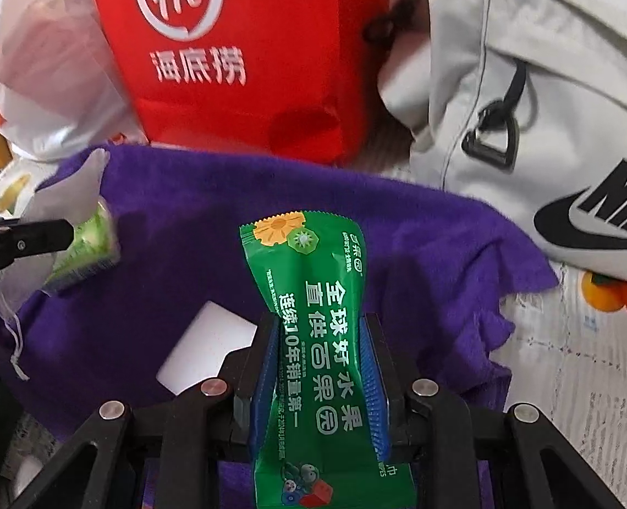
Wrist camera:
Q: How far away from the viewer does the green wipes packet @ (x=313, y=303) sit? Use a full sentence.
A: Looking through the camera, the green wipes packet @ (x=313, y=303) is about 12.1 centimeters away.
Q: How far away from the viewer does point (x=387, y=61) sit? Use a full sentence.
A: Looking through the camera, point (x=387, y=61) is about 20.7 centimeters away.
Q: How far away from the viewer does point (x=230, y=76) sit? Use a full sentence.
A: Looking through the camera, point (x=230, y=76) is about 20.8 centimeters away.
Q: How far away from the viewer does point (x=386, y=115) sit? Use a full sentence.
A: Looking through the camera, point (x=386, y=115) is about 28.5 centimeters away.
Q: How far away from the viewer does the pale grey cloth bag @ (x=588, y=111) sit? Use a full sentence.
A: Looking through the camera, the pale grey cloth bag @ (x=588, y=111) is about 12.2 centimeters away.
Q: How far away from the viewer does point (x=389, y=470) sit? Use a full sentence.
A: Looking through the camera, point (x=389, y=470) is about 9.4 centimeters away.
